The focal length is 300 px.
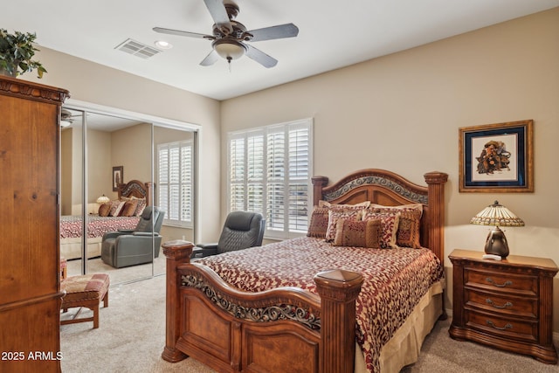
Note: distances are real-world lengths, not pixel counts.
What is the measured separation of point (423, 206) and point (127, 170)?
3769 mm

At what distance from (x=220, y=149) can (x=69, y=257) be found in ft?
9.14

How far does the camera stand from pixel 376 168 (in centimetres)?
372

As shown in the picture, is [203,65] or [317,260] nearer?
[317,260]

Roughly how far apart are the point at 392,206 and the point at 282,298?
2.19 meters

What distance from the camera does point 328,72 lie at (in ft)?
13.6

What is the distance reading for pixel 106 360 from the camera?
234 cm

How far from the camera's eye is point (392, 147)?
11.8 ft

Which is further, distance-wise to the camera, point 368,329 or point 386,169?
point 386,169

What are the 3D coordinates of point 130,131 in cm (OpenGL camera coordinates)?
(-209, 77, -426)

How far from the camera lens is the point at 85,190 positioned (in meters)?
3.76

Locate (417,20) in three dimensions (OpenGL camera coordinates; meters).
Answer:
(1.31, 1.58, -2.89)

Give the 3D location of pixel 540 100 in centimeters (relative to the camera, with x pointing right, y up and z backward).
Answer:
(236, 78, -275)

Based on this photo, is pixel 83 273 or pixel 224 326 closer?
pixel 224 326

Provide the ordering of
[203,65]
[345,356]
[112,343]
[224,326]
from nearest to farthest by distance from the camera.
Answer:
1. [345,356]
2. [224,326]
3. [112,343]
4. [203,65]

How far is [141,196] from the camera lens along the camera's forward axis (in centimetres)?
434

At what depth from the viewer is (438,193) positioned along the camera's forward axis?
10.4ft

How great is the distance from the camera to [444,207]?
10.5ft

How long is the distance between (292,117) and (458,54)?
2.17 metres

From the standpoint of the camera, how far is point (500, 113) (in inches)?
116

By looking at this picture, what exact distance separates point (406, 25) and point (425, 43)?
20.1 inches

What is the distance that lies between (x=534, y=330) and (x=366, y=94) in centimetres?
284

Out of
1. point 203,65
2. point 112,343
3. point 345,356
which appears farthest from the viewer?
point 203,65
